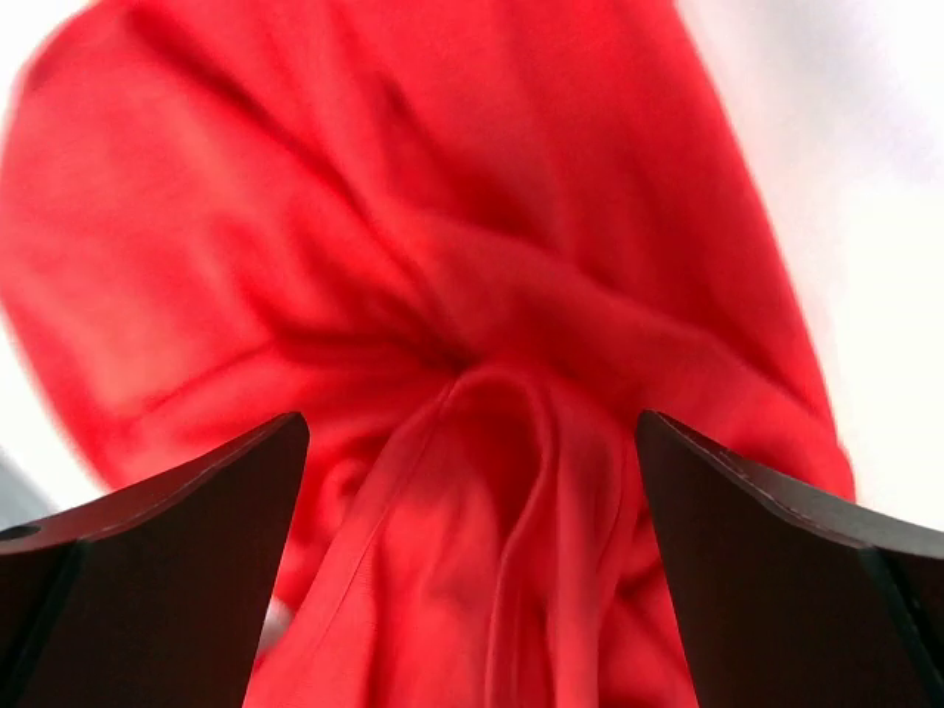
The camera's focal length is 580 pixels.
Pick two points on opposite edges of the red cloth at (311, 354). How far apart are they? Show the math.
Real span ~ 25.1 cm
Opposite edges: (28, 354), (811, 354)
Span in pixels = 811 - 28 = 783 px
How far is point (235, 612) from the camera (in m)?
0.110
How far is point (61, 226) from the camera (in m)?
0.169
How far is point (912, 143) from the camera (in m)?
0.165
